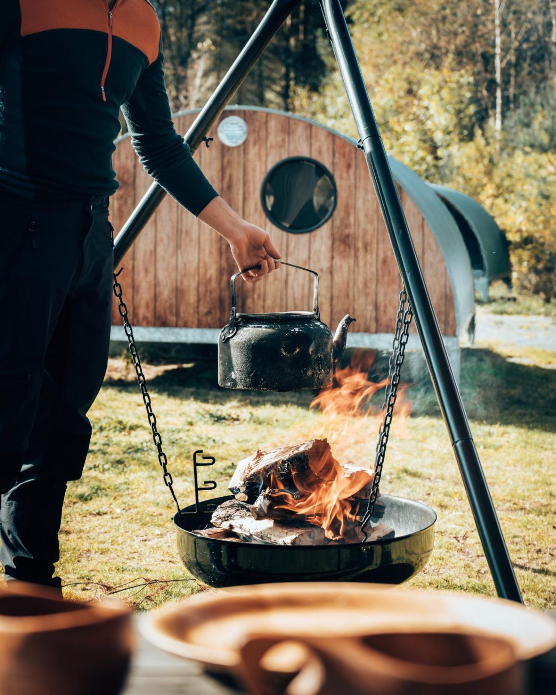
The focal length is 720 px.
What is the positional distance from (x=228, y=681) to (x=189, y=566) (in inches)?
75.9

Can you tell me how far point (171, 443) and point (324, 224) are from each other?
3.32m

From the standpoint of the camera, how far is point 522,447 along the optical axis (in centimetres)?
604

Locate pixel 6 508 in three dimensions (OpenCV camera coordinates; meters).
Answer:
(-0.85, 0.50, 2.24)

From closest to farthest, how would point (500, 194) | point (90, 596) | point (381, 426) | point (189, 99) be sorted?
point (381, 426)
point (90, 596)
point (500, 194)
point (189, 99)

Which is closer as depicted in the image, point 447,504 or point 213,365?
point 447,504

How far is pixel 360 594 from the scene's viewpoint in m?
0.61

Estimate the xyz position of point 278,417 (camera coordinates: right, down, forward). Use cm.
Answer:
(1, 68, 697)

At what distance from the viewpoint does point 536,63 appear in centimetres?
2634

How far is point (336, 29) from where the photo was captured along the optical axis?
88.9 inches

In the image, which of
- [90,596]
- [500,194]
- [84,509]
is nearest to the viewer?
[90,596]

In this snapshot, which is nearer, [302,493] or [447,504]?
[302,493]

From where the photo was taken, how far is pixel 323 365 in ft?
8.68

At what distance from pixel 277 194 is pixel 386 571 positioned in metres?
6.44

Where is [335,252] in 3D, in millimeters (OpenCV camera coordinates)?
(645, -1069, 8086)

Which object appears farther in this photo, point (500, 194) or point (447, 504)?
point (500, 194)

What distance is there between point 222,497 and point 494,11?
27.2 meters

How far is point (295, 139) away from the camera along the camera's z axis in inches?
318

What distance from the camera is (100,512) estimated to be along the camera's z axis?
4543 millimetres

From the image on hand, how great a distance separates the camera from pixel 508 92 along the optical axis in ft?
86.9

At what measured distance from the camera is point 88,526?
4305 millimetres

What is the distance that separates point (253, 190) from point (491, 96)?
71.5ft

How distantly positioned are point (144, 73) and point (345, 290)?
5923 mm
